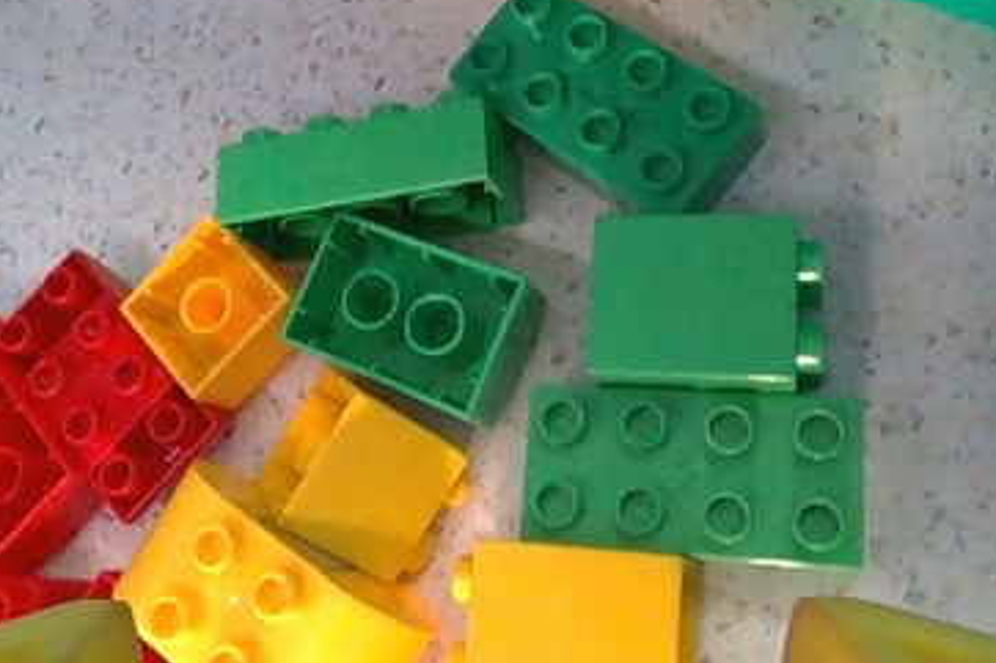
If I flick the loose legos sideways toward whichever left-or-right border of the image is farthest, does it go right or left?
Left.
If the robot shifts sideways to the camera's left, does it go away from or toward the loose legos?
Away from.
